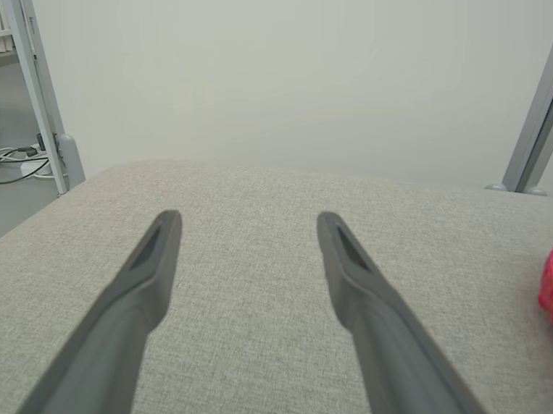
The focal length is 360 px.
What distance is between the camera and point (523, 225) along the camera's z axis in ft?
1.097

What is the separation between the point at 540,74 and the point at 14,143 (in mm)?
1698

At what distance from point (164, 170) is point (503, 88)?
0.569m

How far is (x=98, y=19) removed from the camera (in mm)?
684

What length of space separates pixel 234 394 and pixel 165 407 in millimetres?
37

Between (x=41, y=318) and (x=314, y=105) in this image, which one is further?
(x=314, y=105)

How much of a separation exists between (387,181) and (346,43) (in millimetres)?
323

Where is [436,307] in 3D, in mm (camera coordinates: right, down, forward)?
(108, 68, 243)

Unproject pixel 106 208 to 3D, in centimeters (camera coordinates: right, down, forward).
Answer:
(-17.6, 0.2, 35.8)

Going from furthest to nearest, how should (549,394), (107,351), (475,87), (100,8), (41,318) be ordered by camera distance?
(100,8) > (475,87) > (41,318) > (549,394) > (107,351)

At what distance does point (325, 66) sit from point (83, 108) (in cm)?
57.1

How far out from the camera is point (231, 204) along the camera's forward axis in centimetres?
35.9

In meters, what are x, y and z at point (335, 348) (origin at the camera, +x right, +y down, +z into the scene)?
(0.035, 0.086, 0.216)

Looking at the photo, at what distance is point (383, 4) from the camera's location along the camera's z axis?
1.876ft

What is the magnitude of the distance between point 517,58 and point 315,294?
22.48 inches

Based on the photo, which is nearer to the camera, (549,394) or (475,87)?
(549,394)

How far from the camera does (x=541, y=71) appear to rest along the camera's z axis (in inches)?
22.62

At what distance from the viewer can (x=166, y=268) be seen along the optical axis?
85 millimetres

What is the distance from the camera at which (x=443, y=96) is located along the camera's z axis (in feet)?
2.049

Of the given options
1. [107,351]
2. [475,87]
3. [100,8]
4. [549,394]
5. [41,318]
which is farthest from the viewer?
[100,8]

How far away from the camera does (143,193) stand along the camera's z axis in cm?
38.5

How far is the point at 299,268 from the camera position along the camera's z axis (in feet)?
0.904

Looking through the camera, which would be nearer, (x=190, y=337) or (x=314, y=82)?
(x=190, y=337)
